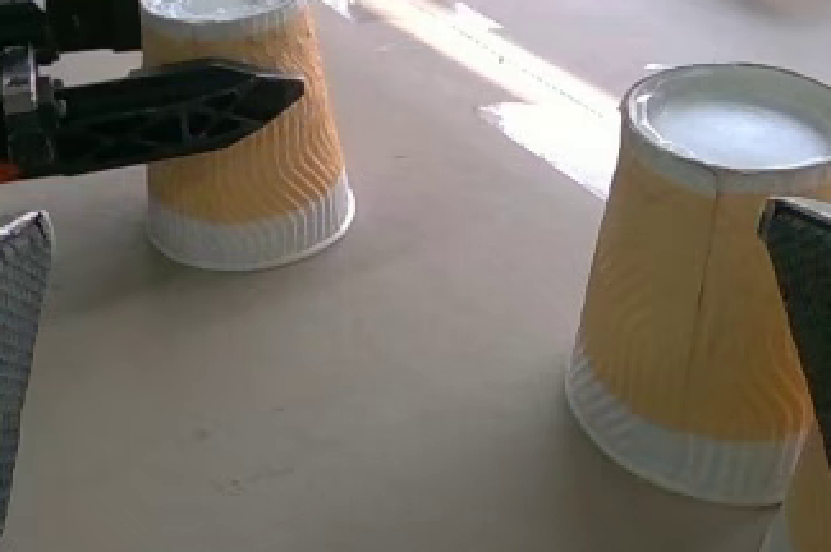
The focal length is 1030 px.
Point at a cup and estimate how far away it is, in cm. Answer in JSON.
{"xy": [686, 384], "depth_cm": 23.6}
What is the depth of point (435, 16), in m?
0.51
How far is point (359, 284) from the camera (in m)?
0.33
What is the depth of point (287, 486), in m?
0.26
